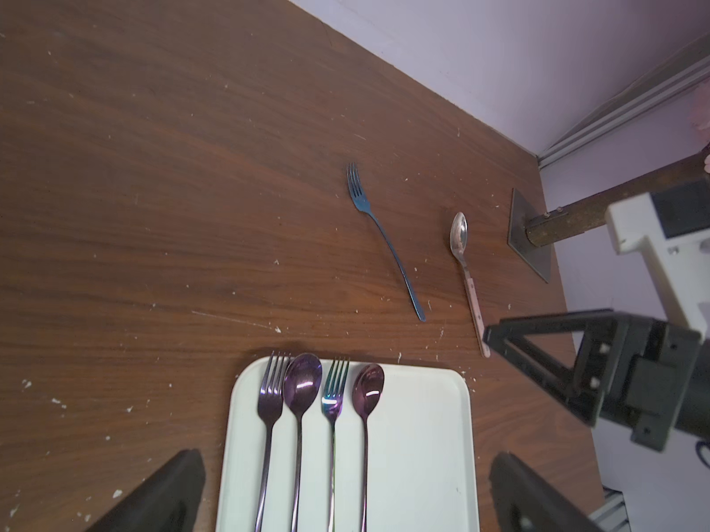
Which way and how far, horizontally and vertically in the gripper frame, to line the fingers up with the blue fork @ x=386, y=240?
6.2 cm right; 5.9 cm down
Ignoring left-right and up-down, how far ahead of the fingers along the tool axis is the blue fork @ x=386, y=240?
Around 35.1 cm
